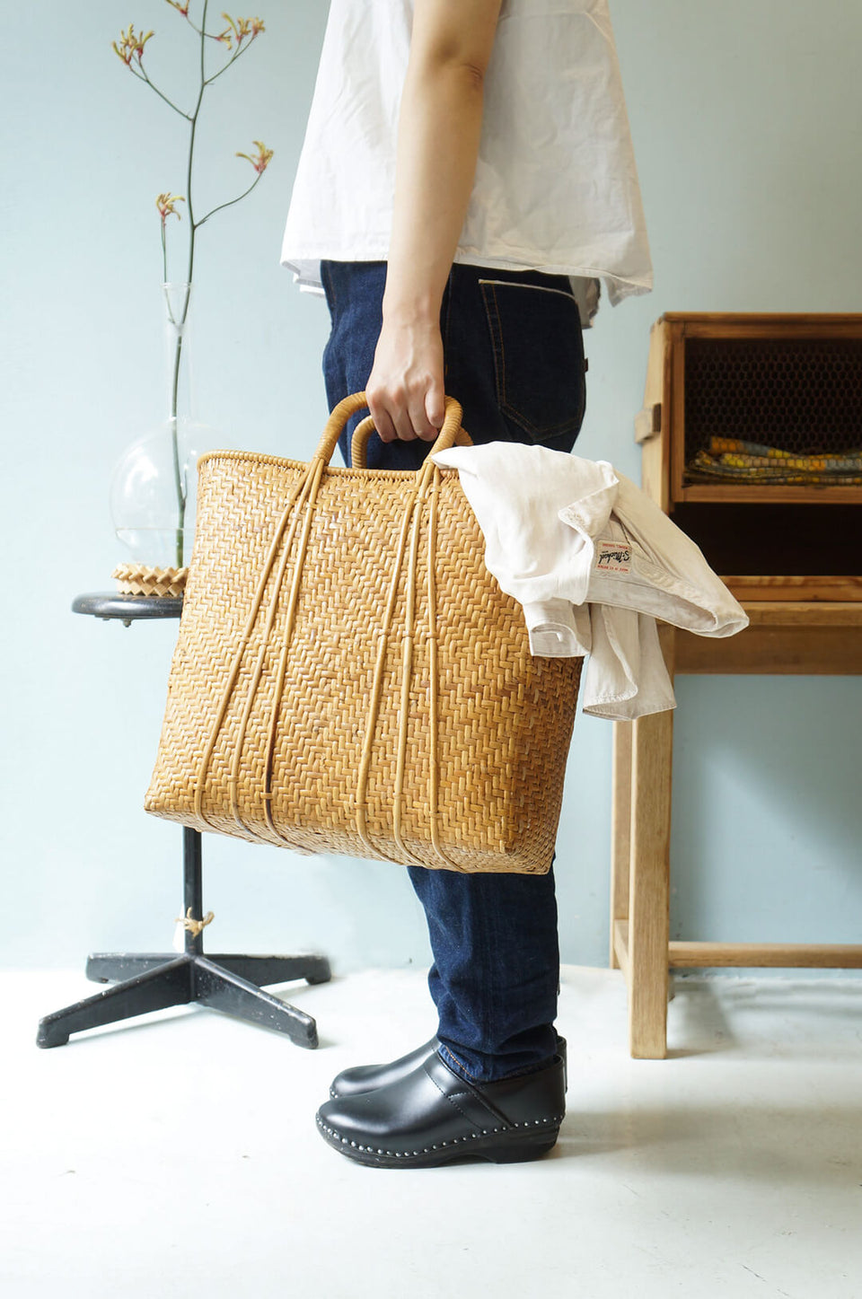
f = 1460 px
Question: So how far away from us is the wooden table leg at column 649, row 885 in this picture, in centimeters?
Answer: 182.3 cm.

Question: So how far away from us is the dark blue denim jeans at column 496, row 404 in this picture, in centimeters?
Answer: 141.5 cm.

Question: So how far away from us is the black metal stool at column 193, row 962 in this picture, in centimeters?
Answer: 194.4 cm.

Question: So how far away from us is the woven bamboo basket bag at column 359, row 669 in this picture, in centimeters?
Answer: 130.6 cm.

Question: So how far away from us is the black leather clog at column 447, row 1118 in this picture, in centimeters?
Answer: 150.6 cm.

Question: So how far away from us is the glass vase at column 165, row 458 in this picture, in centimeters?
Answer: 189.4 cm.

